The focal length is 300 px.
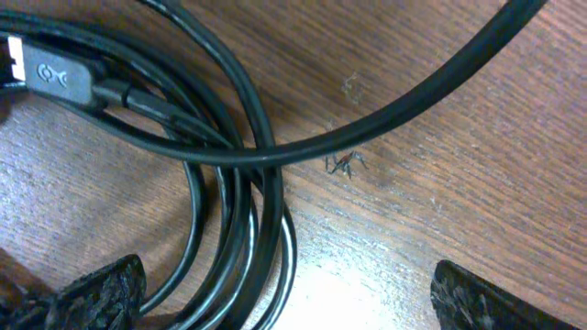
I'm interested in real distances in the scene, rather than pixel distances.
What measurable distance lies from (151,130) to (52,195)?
0.05m

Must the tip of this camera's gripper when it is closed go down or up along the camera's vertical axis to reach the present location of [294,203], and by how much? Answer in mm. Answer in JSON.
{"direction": "up", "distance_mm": 19}

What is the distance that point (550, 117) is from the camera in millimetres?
118

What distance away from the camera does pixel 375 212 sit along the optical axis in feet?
0.40

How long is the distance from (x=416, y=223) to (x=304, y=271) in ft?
0.17

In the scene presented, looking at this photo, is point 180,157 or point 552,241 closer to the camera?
point 180,157

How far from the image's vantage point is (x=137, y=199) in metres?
0.12

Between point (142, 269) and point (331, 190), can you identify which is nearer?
point (142, 269)

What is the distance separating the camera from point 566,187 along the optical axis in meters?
0.12

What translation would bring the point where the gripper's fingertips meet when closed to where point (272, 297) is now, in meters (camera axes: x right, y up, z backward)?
(-0.007, -0.022, -0.032)

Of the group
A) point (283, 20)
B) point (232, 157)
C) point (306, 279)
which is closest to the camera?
point (232, 157)

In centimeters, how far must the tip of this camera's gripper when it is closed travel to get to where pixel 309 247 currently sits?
3.0

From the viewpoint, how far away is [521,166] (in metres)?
0.12

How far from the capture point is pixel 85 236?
0.386 ft

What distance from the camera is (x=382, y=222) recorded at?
0.12m

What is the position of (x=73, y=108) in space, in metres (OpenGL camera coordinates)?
(-0.071, 0.018, -0.096)

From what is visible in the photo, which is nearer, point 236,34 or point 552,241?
point 236,34

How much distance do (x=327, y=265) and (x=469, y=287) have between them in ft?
0.20

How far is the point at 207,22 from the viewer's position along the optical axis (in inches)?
4.06

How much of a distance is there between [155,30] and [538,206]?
168 mm

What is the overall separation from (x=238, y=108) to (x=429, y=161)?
0.08m

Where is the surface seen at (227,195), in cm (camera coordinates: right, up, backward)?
(-2.3, -1.2, -10.8)

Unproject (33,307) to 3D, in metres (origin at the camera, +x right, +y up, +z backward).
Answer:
(-0.053, -0.030, -0.061)

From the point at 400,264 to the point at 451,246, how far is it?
0.02 meters

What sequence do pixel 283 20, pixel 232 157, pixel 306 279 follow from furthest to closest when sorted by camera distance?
pixel 306 279 → pixel 283 20 → pixel 232 157

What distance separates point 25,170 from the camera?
11.1 centimetres

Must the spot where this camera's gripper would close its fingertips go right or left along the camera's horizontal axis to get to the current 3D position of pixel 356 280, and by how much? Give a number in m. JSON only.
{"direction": "right", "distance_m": 0.029}
